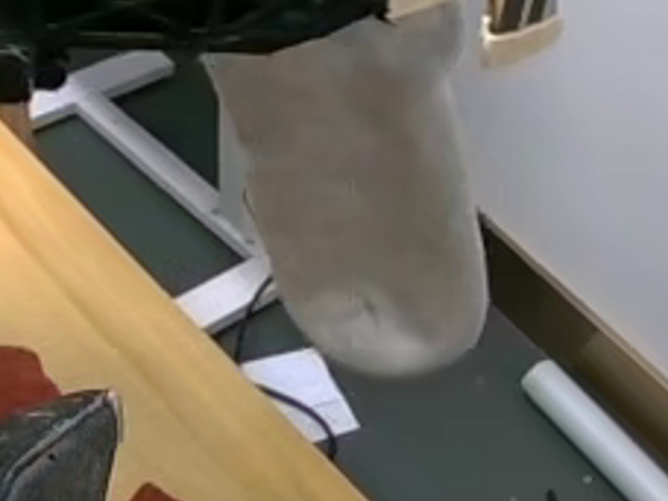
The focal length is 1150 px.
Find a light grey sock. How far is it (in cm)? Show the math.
Location: (361, 200)
Edges: (258, 230), (468, 176)
Span in pixels = √((468 − 258)² + (230 − 176)²) = 217 px
True span ≈ 6.1 cm
Depth = focal length × true span / span in pixels = 1150 × 6.1 / 217 = 32.3 cm
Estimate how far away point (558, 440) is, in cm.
124.5
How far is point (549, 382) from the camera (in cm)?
126.7
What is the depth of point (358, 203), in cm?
31.0
